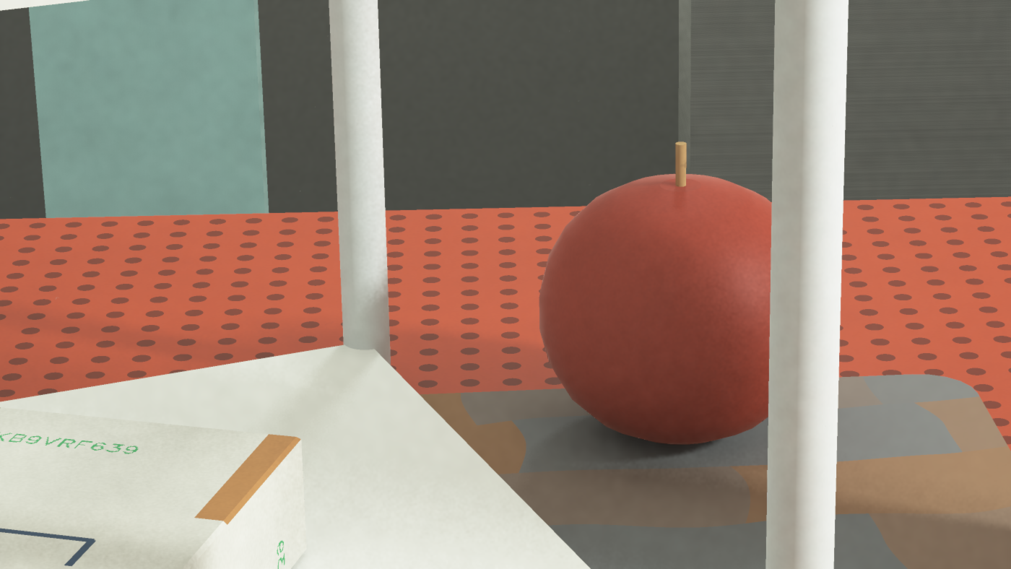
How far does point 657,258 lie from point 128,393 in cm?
13.6

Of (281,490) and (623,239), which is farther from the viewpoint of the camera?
(623,239)

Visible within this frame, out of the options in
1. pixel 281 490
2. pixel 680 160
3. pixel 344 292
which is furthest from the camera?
pixel 344 292

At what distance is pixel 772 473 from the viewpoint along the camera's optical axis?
18.36 inches

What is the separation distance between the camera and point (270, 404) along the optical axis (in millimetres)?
654

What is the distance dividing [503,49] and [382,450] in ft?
11.222

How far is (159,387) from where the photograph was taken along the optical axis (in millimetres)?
665

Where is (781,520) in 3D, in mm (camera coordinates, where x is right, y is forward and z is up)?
(47, 467, -40)

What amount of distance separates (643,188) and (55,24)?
198.3 cm

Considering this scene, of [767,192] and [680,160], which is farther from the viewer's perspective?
[767,192]

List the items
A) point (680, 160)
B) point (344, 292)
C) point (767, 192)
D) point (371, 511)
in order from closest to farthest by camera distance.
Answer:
point (371, 511) < point (680, 160) < point (344, 292) < point (767, 192)

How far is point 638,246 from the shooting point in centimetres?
62.2

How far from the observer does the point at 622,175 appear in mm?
3470

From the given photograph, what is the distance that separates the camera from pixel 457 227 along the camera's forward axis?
80.1 cm

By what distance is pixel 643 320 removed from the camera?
0.618 meters

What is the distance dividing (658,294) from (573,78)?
10.747 feet

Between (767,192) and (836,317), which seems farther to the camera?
(767,192)

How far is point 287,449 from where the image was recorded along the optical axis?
1.849 feet

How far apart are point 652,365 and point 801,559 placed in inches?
6.10

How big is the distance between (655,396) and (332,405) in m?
0.080

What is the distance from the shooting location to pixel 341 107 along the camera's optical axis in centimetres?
66.4

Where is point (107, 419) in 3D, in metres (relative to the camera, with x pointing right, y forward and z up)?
(-0.084, 0.579, -0.029)

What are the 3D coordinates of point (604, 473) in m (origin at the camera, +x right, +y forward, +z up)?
(0.023, 0.637, -0.044)
